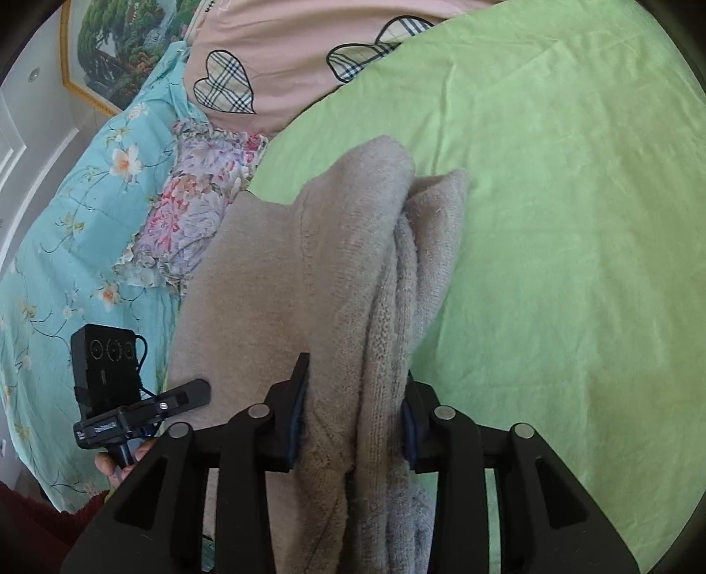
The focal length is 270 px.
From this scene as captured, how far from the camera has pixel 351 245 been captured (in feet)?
0.37

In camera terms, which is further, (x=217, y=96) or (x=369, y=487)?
(x=217, y=96)

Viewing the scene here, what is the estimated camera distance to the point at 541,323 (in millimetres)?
101

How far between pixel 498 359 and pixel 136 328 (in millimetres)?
675

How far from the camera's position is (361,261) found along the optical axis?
10.7 cm

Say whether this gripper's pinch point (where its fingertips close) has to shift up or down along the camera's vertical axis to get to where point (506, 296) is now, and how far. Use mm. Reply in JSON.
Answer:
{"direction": "up", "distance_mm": 35}

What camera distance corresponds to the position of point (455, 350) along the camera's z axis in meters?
0.12

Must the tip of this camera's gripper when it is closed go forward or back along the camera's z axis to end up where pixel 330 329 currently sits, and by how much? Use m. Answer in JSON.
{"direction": "back", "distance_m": 0.030}

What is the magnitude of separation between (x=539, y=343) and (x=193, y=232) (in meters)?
0.65

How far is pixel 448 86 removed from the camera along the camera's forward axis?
0.20m

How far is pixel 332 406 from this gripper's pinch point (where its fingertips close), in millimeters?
41

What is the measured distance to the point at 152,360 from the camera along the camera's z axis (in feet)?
1.53

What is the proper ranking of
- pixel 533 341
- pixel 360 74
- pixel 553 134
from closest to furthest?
pixel 533 341 → pixel 553 134 → pixel 360 74

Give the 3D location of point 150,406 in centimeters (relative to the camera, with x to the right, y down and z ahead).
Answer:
(-14.3, 8.1, 14.3)

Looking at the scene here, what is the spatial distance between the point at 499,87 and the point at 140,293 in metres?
0.75

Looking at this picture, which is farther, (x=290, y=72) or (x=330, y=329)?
(x=290, y=72)

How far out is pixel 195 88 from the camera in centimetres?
44.7

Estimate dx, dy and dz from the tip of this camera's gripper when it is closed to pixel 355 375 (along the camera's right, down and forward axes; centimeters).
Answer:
(0.1, -0.8, -3.8)

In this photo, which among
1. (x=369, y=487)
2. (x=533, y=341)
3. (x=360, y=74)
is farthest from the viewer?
(x=360, y=74)

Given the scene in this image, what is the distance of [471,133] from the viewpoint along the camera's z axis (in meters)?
0.17

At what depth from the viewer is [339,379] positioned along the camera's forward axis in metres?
0.09

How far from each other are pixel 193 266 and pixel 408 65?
59.3cm

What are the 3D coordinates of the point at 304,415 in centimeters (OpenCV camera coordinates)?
(-1.7, 4.5, 9.2)

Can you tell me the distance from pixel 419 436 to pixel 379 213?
0.295 feet

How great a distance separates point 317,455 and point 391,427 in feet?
0.09

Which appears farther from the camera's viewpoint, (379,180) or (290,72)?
(290,72)

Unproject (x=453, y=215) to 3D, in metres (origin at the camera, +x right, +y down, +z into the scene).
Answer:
(0.057, -0.042, 0.138)
